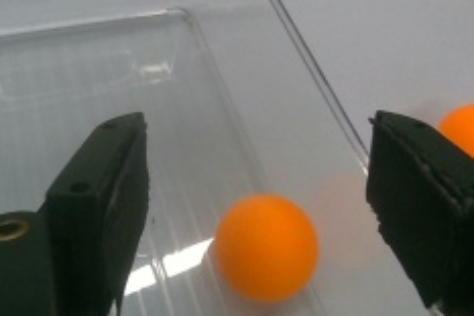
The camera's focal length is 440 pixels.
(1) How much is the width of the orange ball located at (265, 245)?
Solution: 3.9 cm
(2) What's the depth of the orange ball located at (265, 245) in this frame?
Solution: 16.2 cm
